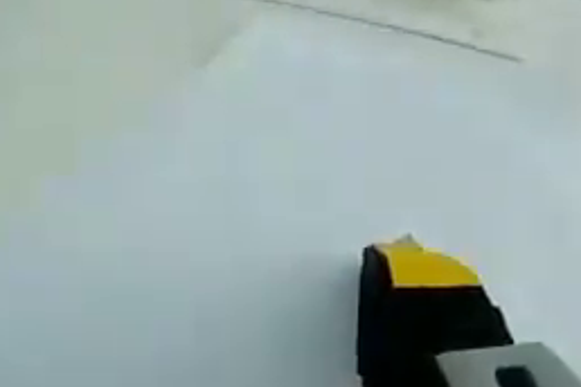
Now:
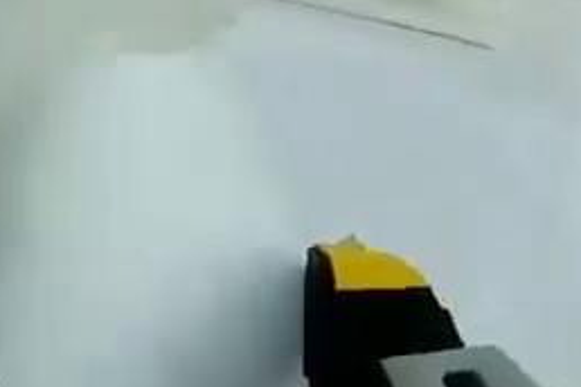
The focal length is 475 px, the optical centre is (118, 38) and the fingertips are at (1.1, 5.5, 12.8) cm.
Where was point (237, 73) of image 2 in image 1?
[256, 81]
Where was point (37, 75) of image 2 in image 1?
[47, 82]
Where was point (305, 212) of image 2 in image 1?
[333, 220]
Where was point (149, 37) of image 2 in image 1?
[164, 44]
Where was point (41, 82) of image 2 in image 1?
[52, 89]
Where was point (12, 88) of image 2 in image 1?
[21, 96]
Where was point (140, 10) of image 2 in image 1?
[155, 19]
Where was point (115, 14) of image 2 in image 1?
[129, 23]
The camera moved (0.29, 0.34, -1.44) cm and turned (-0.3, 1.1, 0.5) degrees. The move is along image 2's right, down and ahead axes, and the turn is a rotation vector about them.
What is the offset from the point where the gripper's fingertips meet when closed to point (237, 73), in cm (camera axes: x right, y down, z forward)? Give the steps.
Same point in image 1: (256, 81)
Lens distortion: too large to triangulate
Depth by eye ~ 24.1 cm
Right of the camera ~ 6.2 cm
Down from the camera ~ 1.8 cm
Offset = (right, down, depth) - fingertips = (6.2, 1.8, 24.1) - (1.1, 5.5, 12.8) = (5.1, -3.7, 11.3) cm
Between the fingers? no
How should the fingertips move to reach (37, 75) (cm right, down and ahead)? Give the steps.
Same point in image 1: (47, 82)
Lens distortion: small
With the camera's turn undone = (47, 82) rotated by (0.3, -1.1, -0.5) degrees = (38, 80)
Shift in y = 80 - 75 = 5 px, too small to triangulate
Depth by eye ~ 23.9 cm
Right of the camera = (x - centre x) * depth / focal length = (37 - 118) * 23.9 / 475 = -4.1 cm
Down from the camera = (y - centre y) * depth / focal length = (75 - 38) * 23.9 / 475 = 1.9 cm
Offset = (right, down, depth) - fingertips = (-4.1, 1.9, 23.9) - (1.1, 5.5, 12.8) = (-5.2, -3.6, 11.1) cm
Between the fingers? no
